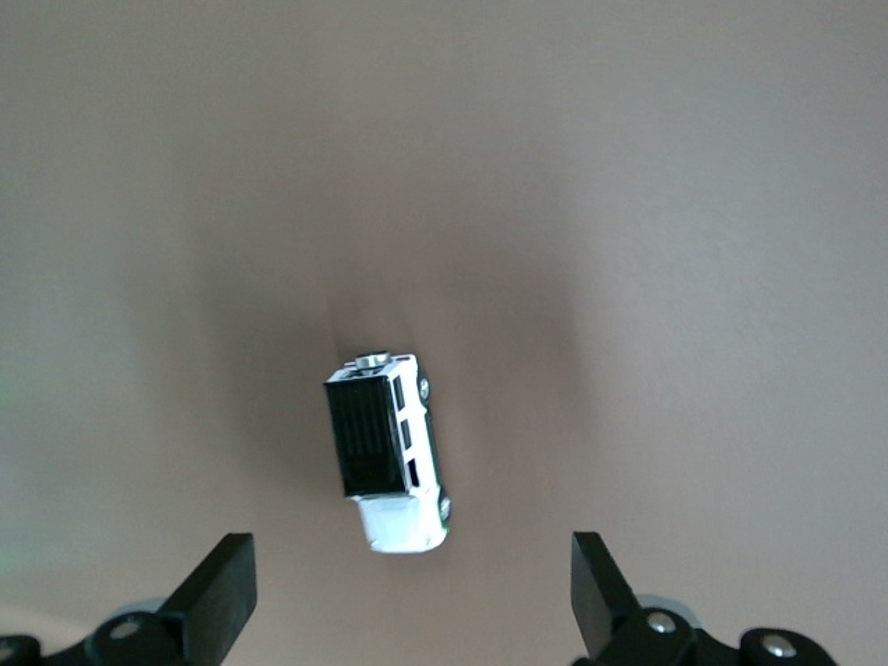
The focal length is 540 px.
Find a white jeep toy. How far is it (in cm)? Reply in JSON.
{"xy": [378, 394], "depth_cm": 30.7}
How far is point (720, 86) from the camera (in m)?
0.287
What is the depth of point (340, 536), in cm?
38.3
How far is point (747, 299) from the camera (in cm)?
29.6
